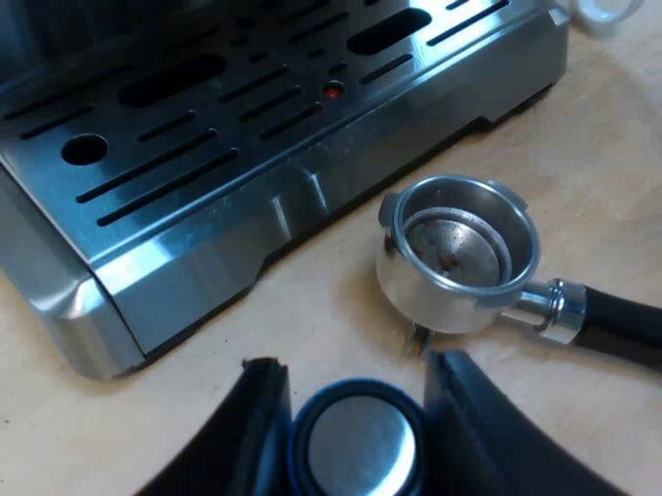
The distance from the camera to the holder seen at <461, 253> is 263 millimeters.
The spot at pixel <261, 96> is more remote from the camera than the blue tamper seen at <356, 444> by 193 millimeters.
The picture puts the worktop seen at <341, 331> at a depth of 288 millimeters.
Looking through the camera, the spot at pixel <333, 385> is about 108 millimeters away.
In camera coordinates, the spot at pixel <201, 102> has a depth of 290 millimeters.
